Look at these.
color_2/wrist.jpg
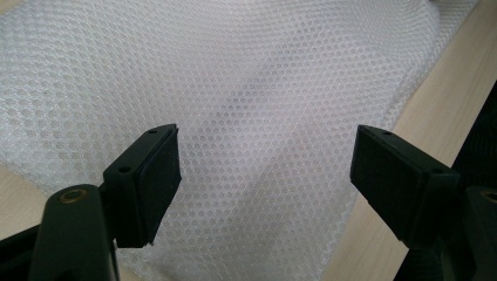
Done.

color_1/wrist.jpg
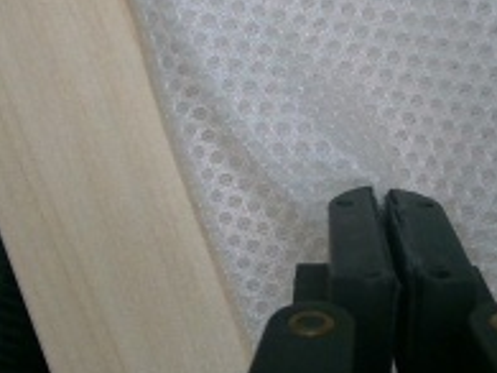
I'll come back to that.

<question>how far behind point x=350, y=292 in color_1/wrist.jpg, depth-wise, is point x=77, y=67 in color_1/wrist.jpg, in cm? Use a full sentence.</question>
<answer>From the viewpoint, point x=77, y=67 in color_1/wrist.jpg is farther than point x=350, y=292 in color_1/wrist.jpg by approximately 6.2 cm.</answer>
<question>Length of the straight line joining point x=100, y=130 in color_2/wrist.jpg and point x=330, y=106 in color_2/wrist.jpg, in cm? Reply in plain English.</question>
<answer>Straight-line distance, point x=100, y=130 in color_2/wrist.jpg to point x=330, y=106 in color_2/wrist.jpg: 13.0 cm.</answer>
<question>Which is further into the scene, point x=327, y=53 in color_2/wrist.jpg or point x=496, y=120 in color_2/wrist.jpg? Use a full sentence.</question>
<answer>From the camera's viewpoint, the farther of point x=327, y=53 in color_2/wrist.jpg and point x=496, y=120 in color_2/wrist.jpg is point x=496, y=120 in color_2/wrist.jpg.</answer>
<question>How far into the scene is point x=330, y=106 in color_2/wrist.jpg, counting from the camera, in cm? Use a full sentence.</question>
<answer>Point x=330, y=106 in color_2/wrist.jpg is at a depth of 15.5 cm.</answer>
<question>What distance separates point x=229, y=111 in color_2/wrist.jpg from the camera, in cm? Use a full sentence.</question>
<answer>Relative to the camera, point x=229, y=111 in color_2/wrist.jpg sits at a depth of 14.6 cm.</answer>
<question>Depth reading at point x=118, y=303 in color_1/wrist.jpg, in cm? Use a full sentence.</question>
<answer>The distance from the camera to point x=118, y=303 in color_1/wrist.jpg is 12.8 cm.</answer>
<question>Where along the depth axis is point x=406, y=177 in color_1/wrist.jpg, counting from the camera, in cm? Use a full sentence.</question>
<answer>Point x=406, y=177 in color_1/wrist.jpg has a depth from the camera of 11.0 cm.</answer>
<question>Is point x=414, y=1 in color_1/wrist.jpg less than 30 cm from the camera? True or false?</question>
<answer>true</answer>
